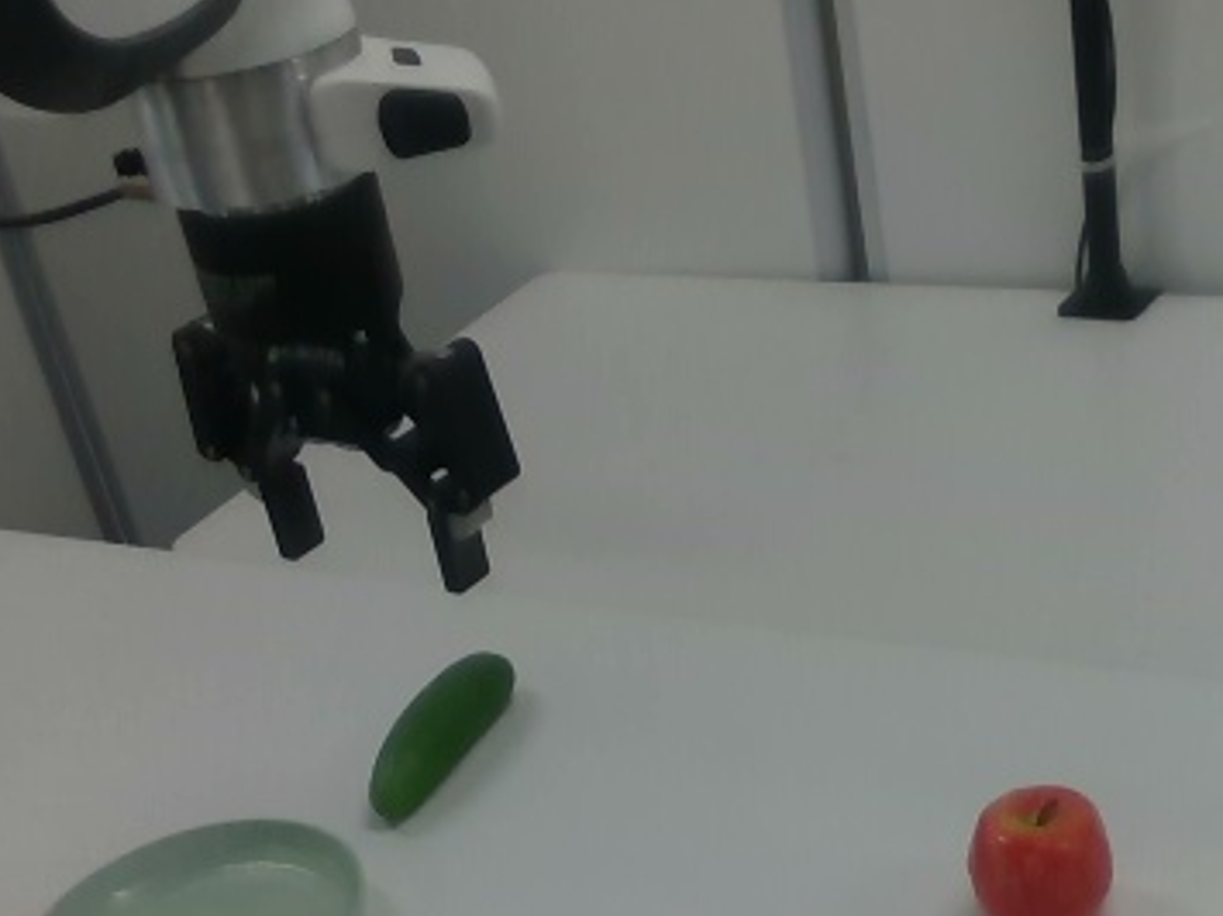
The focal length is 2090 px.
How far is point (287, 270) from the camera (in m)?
0.766
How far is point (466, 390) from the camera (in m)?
0.794
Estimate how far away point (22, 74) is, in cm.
64.1
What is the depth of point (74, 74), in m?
0.650
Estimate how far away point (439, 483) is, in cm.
81.5
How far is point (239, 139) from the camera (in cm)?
73.2
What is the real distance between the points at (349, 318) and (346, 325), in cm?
0.3
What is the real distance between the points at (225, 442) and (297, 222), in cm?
13.7
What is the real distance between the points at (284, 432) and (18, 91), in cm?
22.3
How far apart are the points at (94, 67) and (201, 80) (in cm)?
7.2
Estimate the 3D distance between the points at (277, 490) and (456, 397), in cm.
12.5
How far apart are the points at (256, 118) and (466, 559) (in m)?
0.188
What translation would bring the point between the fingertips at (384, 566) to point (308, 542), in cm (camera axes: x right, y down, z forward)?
-3.7, -1.2, 2.1
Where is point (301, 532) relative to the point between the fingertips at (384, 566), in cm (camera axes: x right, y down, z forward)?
-3.9, -1.6, 1.6
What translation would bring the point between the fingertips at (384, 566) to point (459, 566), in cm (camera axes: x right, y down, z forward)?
3.8, 0.3, -3.6
